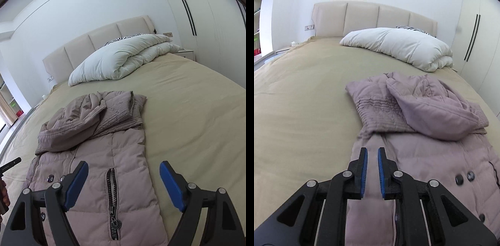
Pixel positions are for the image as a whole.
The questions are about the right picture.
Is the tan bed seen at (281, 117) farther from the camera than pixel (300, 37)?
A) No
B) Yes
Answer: A
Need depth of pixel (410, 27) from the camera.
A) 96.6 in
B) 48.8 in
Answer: B
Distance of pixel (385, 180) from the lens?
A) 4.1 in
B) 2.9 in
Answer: B
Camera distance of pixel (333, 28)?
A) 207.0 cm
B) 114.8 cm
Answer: B
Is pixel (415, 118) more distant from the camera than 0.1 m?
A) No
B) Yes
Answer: B
